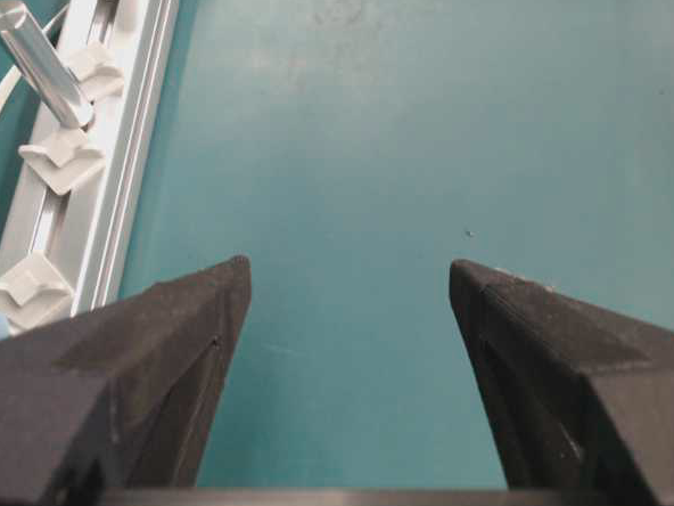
What depth does the camera see pixel x=315, y=29 at (cm)?
28.6

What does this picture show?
It shows a gripper's view of a plain teal surface, with a metal rail, pale plastic pieces and a shiny rod on the left side.

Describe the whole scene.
Two dark gripper fingers reach in from the bottom over a mostly bare teal surface. On the left is a slotted metal rail with pale plastic pieces along it, and a shiny metal rod sits near the top left.

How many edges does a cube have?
A cube has 12 edges.

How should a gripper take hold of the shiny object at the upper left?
Close the fingers evenly on its sides with a firm but gentle grip, as its smooth surface could slip.

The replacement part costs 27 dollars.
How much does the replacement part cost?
27 dollars

